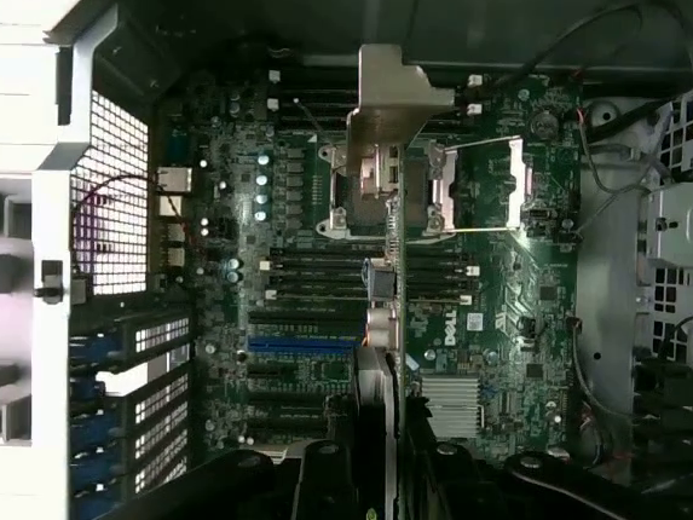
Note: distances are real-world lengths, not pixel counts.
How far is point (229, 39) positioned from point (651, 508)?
0.337 meters

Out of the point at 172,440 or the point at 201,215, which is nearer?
the point at 172,440

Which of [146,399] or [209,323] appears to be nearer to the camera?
[146,399]

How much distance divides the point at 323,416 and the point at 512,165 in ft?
0.731

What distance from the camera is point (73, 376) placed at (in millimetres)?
237

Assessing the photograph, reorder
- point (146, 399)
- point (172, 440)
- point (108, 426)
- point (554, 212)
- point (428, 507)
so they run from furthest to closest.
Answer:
point (554, 212) → point (172, 440) → point (146, 399) → point (108, 426) → point (428, 507)

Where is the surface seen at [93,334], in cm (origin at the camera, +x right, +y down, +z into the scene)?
(-13.2, 3.9, 24.6)

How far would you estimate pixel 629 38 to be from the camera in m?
0.301

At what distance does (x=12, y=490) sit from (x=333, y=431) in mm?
394

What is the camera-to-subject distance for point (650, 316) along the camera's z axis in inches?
14.15

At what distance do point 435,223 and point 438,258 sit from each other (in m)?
0.026

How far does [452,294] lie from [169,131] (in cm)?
23.9

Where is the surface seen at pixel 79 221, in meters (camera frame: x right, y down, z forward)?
(-0.136, -0.019, 0.243)

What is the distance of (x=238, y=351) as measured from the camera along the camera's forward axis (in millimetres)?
357

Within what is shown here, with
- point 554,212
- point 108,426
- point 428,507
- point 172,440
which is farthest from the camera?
point 554,212

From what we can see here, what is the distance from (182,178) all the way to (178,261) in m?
0.060

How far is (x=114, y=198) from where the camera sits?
280 mm

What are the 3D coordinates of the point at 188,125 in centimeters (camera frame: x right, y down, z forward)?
(-11.9, -10.1, 36.0)

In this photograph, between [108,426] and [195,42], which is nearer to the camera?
[108,426]

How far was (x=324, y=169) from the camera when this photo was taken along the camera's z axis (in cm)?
35.7

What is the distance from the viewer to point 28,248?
1.241 feet

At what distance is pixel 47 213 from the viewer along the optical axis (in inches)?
8.29

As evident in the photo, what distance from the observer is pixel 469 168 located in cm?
35.5
